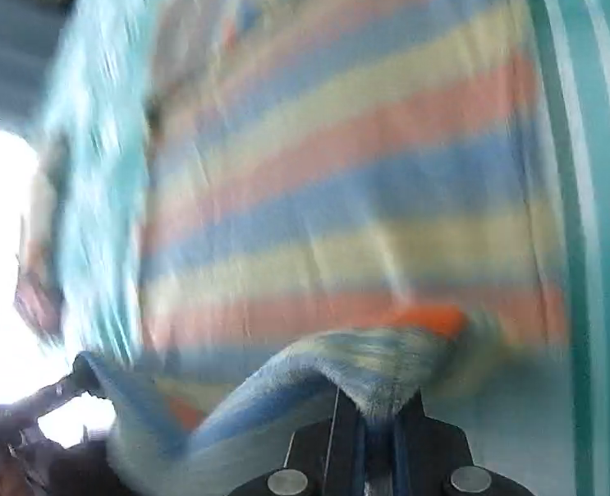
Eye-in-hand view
(1) How much further from the camera does the spot at pixel (282, 217) appear to be than the spot at pixel (317, 465)? No need to be exact.
Solution: 17 centimetres farther.
(2) quick q: the spot at pixel (364, 25) under 50 centimetres from the cam? Answer yes or no.
Solution: Yes
(3) how far away is the spot at pixel (323, 131) from the spot at pixel (364, 25)
No need to be exact.
Solution: Around 5 centimetres, point to point.
